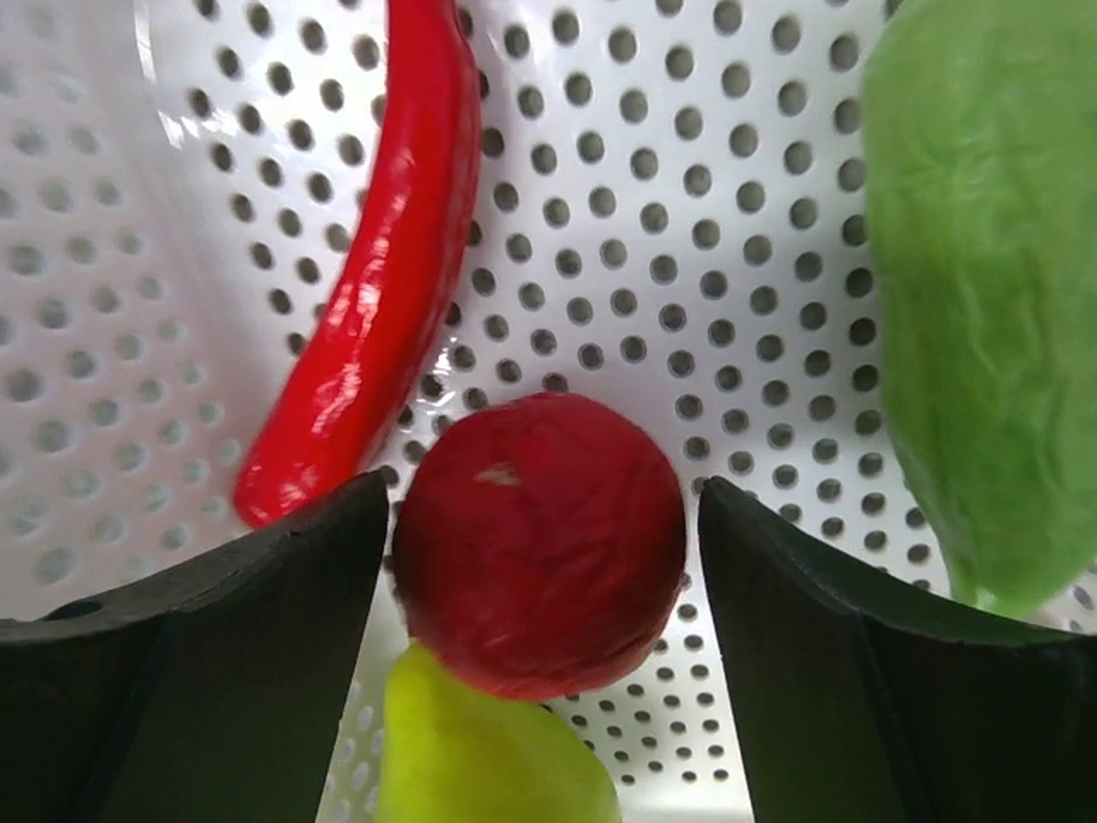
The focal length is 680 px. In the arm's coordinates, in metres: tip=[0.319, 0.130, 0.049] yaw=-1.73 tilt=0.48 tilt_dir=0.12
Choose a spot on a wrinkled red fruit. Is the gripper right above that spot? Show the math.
Wrinkled red fruit: pixel (539, 540)
Spot straight below the gripper: (537, 491)
Gap right in the image ≈ 0.004 m
Gap up in the image ≈ 0.003 m
Image right, in the arm's axes = (cos(yaw), sin(yaw)) = (cos(-1.73), sin(-1.73)) = (-0.159, -0.987)
Image up, in the arm's axes = (-sin(yaw), cos(yaw)) = (0.987, -0.159)
Move = gap right × image right + gap up × image up = 0.004 × (-0.159, -0.987) + 0.003 × (0.987, -0.159) = (0.002, -0.004) m
Target = tip + move = (0.319, 0.130) + (0.002, -0.004) = (0.321, 0.126) m
Length of the move = √(0.002² + (-0.004)²) = 0.004 m
Lined up (within 0.02 m)? 0.004 < 0.02, so yes
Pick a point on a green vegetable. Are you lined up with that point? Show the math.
Green vegetable: pixel (981, 102)
Spot straight below the gripper: (537, 491)
Gap right in the image ≈ 0.070 m
Gap up in the image ≈ 0.079 m
Image right, in the arm's axes = (cos(yaw), sin(yaw)) = (cos(-1.73), sin(-1.73)) = (-0.159, -0.987)
Image up, in the arm's axes = (-sin(yaw), cos(yaw)) = (0.987, -0.159)
Move = gap right × image right + gap up × image up = 0.070 × (-0.159, -0.987) + 0.079 × (0.987, -0.159) = (0.067, -0.082) m
Target = tip + move = (0.319, 0.130) + (0.067, -0.082) = (0.386, 0.048) m
Length of the move = √(0.067² + (-0.082)²) = 0.106 m
Lined up (within 0.02 m)? 0.106 ≥ 0.02, so no
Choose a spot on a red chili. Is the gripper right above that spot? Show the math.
Red chili: pixel (352, 378)
Spot straight below the gripper: (537, 491)
Gap right in the image ≈ -0.042 m
Gap up in the image ≈ 0.024 m
Image right, in the arm's axes = (cos(yaw), sin(yaw)) = (cos(-1.73), sin(-1.73)) = (-0.159, -0.987)
Image up, in the arm's axes = (-sin(yaw), cos(yaw)) = (0.987, -0.159)
Move = gap right × image right + gap up × image up = -0.042 × (-0.159, -0.987) + 0.024 × (0.987, -0.159) = (0.030, 0.038) m
Target = tip + move = (0.319, 0.130) + (0.030, 0.038) = (0.349, 0.168) m
Length of the move = √(0.030² + 0.038²) = 0.048 m
Lined up (within 0.02 m)? 0.048 ≥ 0.02, so no
